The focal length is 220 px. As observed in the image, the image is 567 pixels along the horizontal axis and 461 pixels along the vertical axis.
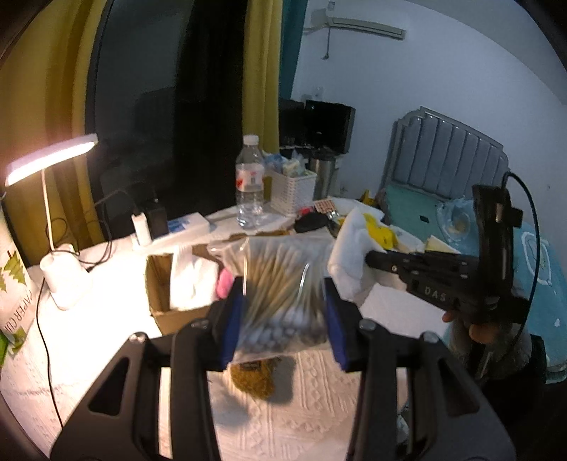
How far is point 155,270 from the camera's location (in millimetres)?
313

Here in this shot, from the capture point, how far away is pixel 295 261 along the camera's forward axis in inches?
5.03

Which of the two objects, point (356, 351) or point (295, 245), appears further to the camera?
point (295, 245)

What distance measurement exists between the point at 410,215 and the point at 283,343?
1678 mm

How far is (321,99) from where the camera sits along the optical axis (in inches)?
71.62

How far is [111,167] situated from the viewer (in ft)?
1.968

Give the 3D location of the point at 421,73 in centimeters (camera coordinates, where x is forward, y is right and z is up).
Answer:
(137.3, 138.0, 152.6)

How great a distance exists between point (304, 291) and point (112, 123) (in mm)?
846

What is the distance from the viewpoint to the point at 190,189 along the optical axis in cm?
107.4

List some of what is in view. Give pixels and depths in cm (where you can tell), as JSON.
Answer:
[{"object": "lit desk lamp", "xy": [53, 160]}, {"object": "cardboard box", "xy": [160, 284], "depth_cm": 32.5}]

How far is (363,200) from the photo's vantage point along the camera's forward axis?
2.087 m

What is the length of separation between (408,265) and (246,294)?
151 mm

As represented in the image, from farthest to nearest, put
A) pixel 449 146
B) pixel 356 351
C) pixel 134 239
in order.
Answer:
pixel 449 146
pixel 134 239
pixel 356 351

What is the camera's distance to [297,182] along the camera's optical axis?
559 mm

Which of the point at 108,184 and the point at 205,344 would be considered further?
the point at 108,184

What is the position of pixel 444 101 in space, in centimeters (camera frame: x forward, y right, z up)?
(140.0, 161.7, 125.9)

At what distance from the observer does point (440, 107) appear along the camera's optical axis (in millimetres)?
1451

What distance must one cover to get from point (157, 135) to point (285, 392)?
0.984m
